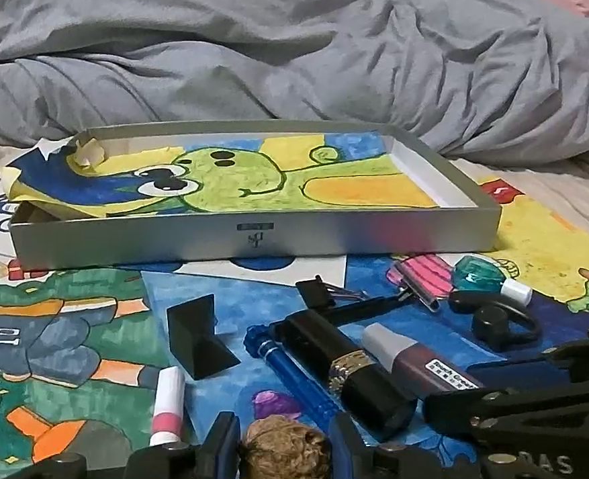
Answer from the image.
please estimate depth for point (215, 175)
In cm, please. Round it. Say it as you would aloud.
forty-eight centimetres

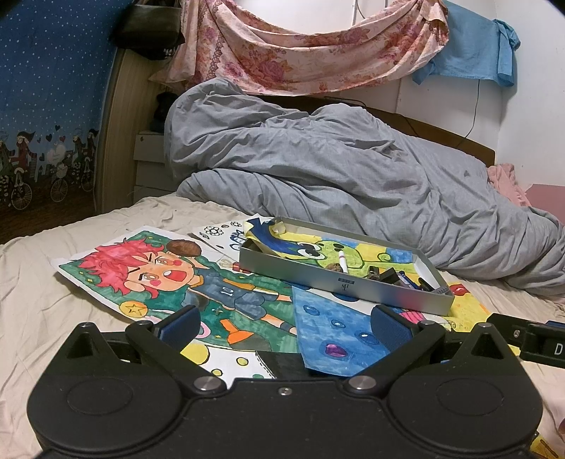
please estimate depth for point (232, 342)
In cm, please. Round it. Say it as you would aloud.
twenty-five centimetres

